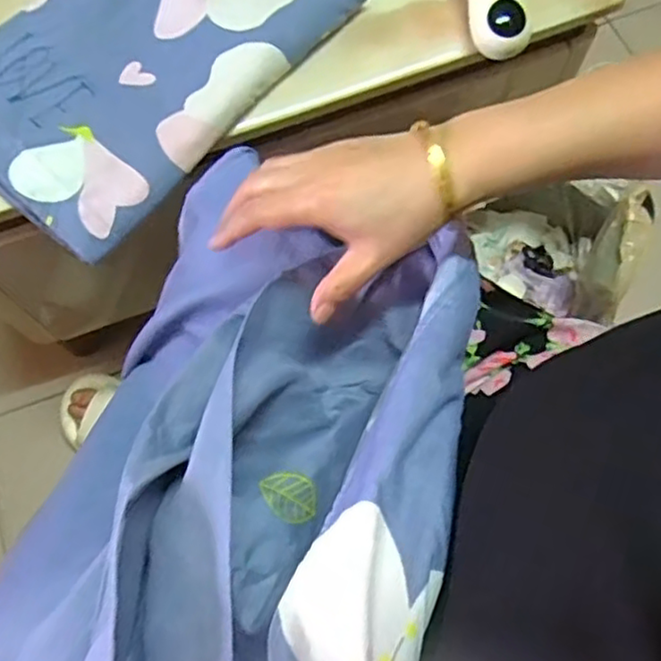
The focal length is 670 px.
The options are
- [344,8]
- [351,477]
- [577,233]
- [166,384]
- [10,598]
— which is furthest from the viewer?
[577,233]

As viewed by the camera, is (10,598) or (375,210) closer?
(375,210)

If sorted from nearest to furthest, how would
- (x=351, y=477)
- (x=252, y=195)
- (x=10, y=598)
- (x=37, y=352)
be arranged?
(x=351, y=477) → (x=252, y=195) → (x=10, y=598) → (x=37, y=352)

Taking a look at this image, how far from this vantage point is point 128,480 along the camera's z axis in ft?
1.202

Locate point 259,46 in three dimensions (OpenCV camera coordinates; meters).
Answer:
(-0.065, -0.262, 0.606)

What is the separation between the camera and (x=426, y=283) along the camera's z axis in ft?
1.573

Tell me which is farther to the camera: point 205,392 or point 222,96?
point 222,96

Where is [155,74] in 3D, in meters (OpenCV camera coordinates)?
(-0.165, -0.241, 0.616)

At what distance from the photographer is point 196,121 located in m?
0.601

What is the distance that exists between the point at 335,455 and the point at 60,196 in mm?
336

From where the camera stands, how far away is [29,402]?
977 millimetres

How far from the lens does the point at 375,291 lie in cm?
47.3

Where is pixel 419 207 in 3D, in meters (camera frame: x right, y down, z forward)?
(0.051, -0.071, 0.387)

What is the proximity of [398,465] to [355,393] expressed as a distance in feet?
0.455

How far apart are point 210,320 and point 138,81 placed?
0.833 feet

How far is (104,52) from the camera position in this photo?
629 millimetres

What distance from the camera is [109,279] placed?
3.230 feet

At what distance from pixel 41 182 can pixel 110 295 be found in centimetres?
42.8

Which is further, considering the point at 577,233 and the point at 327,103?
the point at 577,233

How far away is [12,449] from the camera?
965 mm

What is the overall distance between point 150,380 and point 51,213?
173 millimetres

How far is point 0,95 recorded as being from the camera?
0.606 meters

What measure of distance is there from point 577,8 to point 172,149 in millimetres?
435
